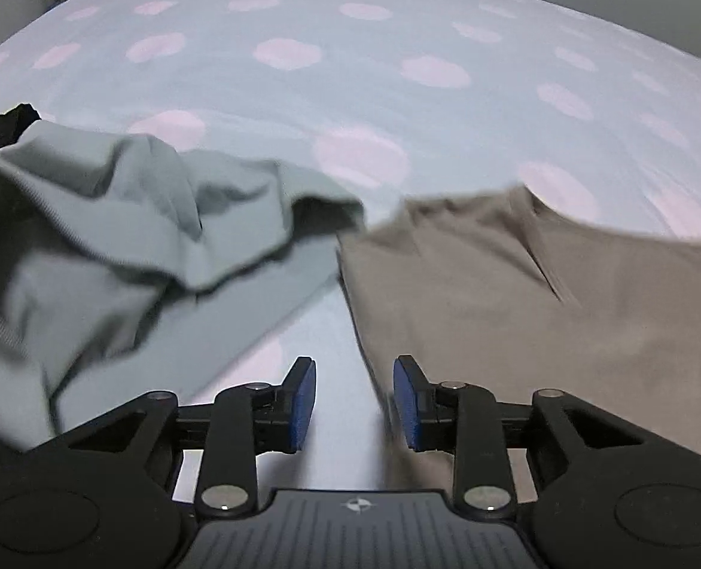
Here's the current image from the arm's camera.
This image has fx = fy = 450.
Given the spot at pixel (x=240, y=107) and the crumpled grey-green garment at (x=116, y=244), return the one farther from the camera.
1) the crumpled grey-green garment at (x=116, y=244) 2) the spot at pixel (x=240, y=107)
2)
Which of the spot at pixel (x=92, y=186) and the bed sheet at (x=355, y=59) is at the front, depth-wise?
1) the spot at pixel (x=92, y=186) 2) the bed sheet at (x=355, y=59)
1)
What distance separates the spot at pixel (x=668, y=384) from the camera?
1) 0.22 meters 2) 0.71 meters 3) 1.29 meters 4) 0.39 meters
1)
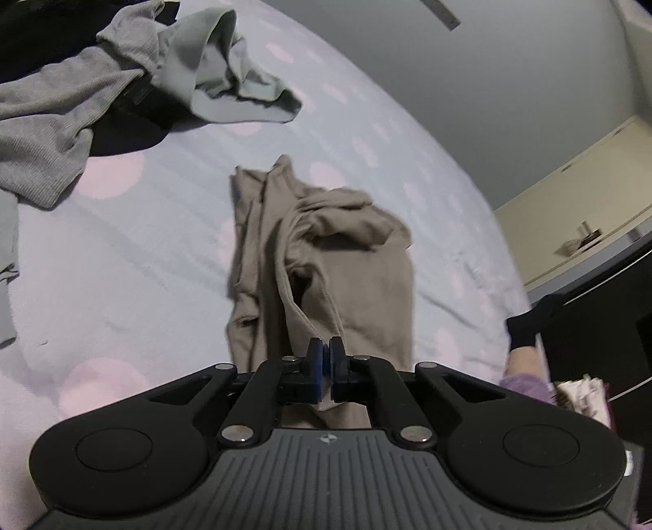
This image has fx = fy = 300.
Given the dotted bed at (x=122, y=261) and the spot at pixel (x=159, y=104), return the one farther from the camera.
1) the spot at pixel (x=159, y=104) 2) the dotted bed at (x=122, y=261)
1)
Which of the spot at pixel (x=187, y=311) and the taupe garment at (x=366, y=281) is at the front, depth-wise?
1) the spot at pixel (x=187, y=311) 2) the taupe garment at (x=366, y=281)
1)
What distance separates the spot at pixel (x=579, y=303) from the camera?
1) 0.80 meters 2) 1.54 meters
2)
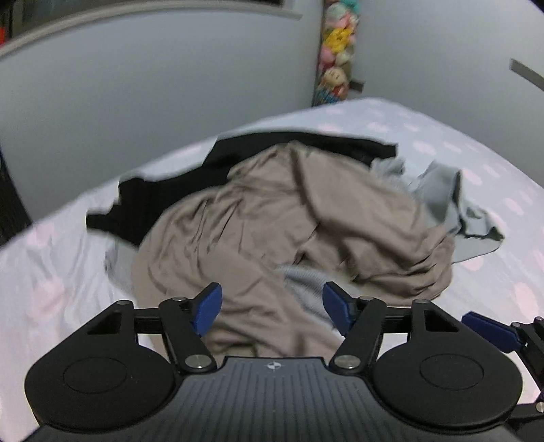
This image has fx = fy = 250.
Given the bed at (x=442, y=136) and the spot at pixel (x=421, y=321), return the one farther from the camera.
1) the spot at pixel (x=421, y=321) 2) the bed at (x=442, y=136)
2)
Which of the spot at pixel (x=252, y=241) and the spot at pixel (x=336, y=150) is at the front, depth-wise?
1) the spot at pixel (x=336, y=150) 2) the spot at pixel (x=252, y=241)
2)
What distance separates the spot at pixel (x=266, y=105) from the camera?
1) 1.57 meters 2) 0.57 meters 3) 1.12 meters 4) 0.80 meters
1)
